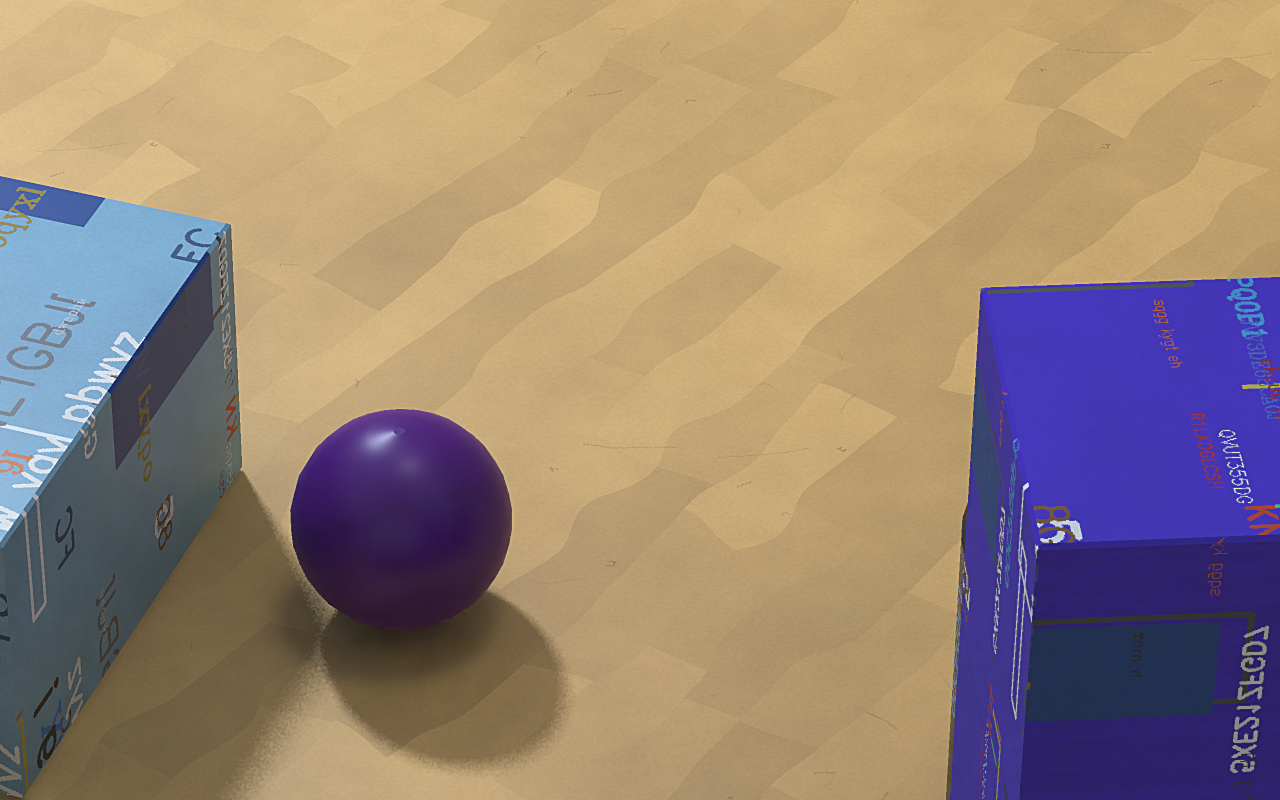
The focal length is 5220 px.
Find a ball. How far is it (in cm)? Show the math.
Position in the image: (401, 519)
Endpoints: (308, 461), (494, 577)
Size in the image = √((494 − 308)² + (577 − 461)²) = 219 px
Actual size ≈ 4.8 cm
Distance = focal length × actual size / size in the image = 5220 × 4.8 / 219 = 114.4 cm
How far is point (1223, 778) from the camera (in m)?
0.877
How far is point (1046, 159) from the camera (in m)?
1.306
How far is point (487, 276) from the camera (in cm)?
126.3
